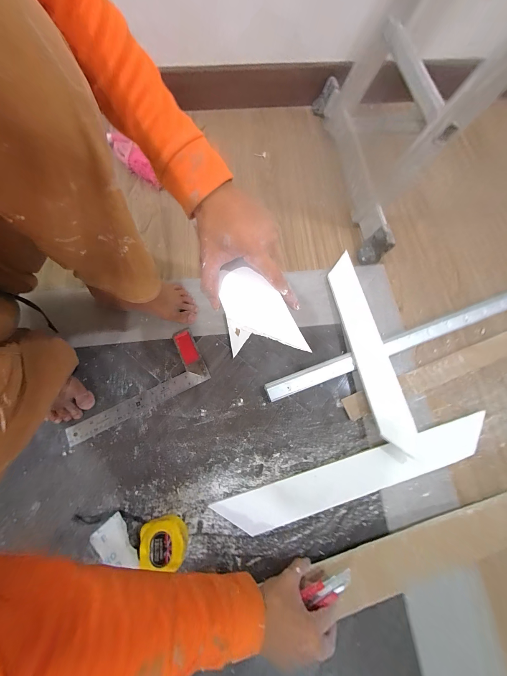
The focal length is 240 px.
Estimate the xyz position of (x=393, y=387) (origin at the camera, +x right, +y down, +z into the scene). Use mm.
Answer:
(298, 105, 503)

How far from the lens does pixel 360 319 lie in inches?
22.28

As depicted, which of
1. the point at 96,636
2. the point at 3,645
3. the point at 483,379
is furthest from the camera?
the point at 483,379

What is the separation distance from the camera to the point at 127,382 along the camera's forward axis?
520 millimetres

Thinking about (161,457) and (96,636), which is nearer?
(96,636)

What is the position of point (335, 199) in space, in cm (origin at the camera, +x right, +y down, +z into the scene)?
(25.0, -42.3, 71.9)

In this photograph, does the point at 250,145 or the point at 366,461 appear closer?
the point at 366,461

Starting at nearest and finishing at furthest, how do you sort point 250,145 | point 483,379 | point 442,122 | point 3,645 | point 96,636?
point 3,645 → point 96,636 → point 442,122 → point 483,379 → point 250,145

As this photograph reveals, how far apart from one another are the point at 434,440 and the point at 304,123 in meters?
1.04

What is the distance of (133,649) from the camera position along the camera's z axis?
252 millimetres

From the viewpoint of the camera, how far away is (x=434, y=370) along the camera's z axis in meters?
0.54

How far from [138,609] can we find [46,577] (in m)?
0.11

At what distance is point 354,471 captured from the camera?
47.9cm

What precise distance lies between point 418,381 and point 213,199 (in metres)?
0.56

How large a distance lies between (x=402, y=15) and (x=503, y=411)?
990 millimetres

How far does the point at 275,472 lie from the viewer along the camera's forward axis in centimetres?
47.8

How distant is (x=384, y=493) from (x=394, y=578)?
0.438 feet

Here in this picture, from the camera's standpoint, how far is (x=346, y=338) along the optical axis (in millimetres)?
557

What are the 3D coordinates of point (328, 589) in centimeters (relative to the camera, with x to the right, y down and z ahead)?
(11.4, 38.1, 35.8)

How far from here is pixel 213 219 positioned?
272 mm

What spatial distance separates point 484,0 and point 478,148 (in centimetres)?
32.9

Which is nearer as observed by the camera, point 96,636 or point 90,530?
point 96,636

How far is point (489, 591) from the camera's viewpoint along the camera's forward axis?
422 millimetres
